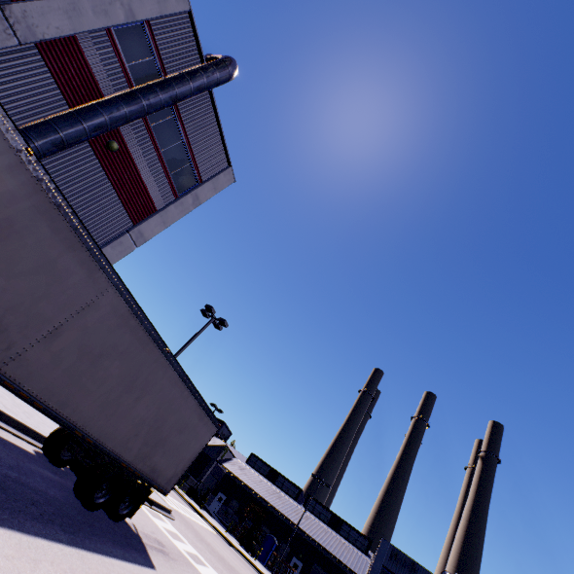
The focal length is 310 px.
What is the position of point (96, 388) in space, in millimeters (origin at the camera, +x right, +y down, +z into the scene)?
(-4533, 2415, 7280)

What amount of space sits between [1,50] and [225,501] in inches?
2213

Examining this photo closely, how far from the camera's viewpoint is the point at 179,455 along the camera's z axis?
10.5 metres

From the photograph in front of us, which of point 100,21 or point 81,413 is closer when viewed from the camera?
point 81,413

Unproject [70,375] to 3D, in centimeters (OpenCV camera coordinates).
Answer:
(-474, 192, 668)

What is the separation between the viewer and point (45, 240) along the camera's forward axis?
5.64m

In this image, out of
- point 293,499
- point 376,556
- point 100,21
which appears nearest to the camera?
point 100,21

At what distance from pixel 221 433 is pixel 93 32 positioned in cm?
5330

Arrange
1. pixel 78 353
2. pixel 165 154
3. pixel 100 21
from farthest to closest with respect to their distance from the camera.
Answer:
pixel 165 154, pixel 100 21, pixel 78 353

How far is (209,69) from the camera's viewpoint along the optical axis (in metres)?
13.9

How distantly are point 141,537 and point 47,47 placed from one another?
16.4 m

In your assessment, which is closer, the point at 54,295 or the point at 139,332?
the point at 54,295

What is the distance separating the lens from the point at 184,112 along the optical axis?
50.8ft

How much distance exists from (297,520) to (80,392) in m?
45.5

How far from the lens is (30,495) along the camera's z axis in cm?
624

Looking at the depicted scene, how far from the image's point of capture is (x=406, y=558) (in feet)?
116

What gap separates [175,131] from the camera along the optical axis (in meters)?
15.5

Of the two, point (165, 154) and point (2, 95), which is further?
point (165, 154)

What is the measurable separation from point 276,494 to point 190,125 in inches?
1963

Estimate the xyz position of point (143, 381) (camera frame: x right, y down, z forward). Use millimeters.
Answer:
(-3923, 2582, 8361)

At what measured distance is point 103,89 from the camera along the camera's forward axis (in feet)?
40.4

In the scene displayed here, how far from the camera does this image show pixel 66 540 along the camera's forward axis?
19.0ft

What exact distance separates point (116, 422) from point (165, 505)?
12.3m
